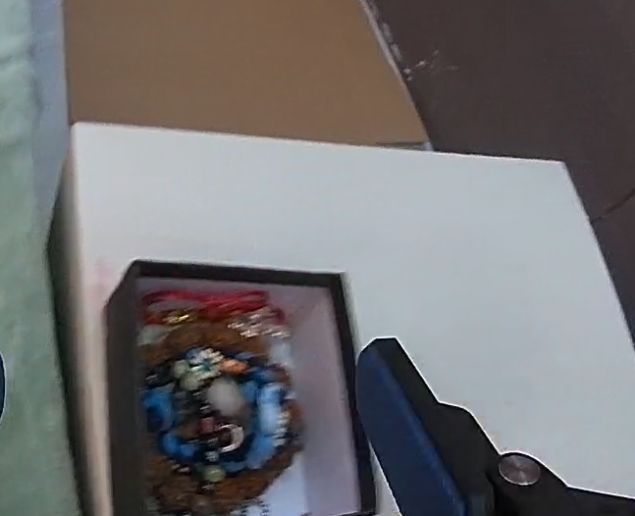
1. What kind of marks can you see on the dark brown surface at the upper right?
Small pale scuffs and specks
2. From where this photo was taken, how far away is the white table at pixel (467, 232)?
The depth is 441 mm.
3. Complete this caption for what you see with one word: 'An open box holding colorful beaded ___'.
Jewelry
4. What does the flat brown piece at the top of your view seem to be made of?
It seems to be made of cardboard.
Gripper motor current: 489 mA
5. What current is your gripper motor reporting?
489 mA
